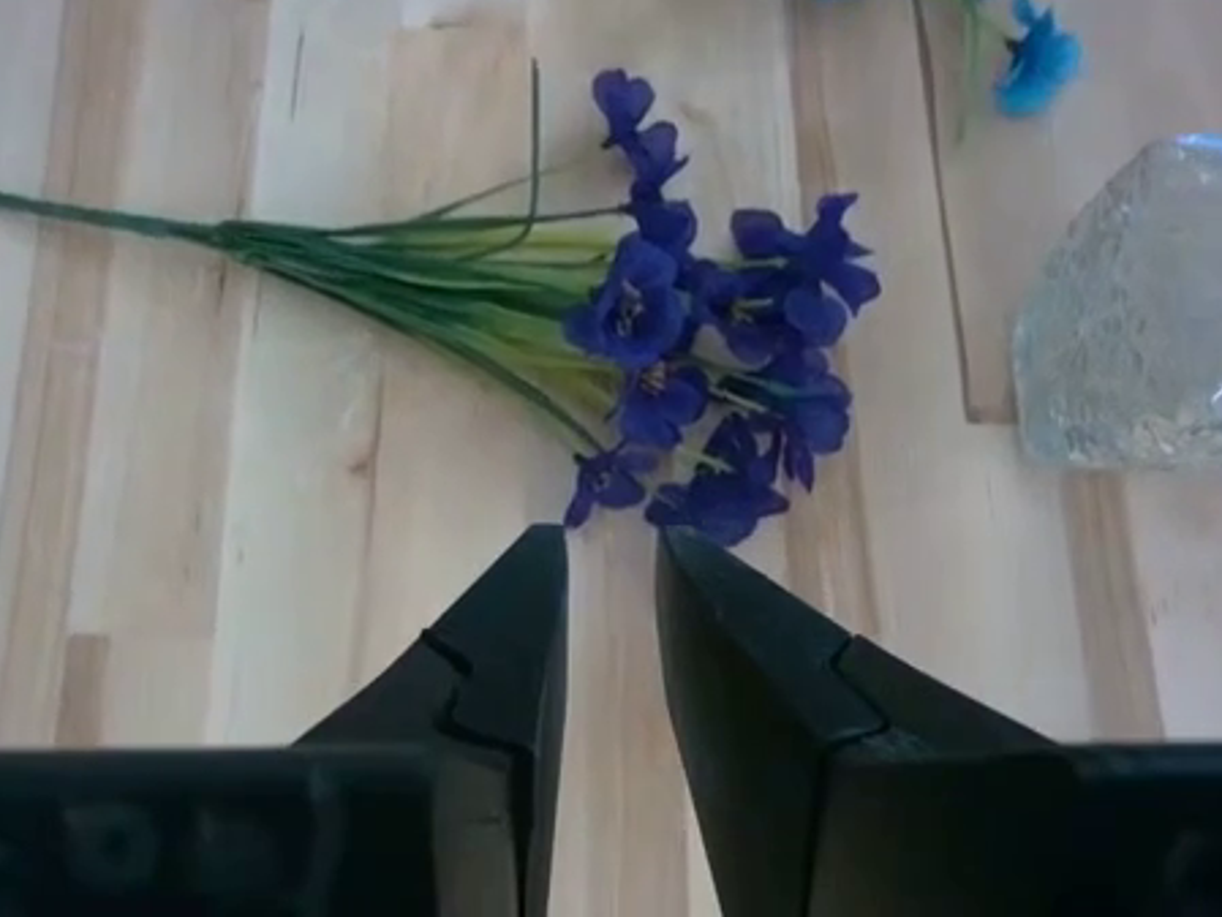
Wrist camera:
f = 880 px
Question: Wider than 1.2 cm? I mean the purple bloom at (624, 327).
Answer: Yes.

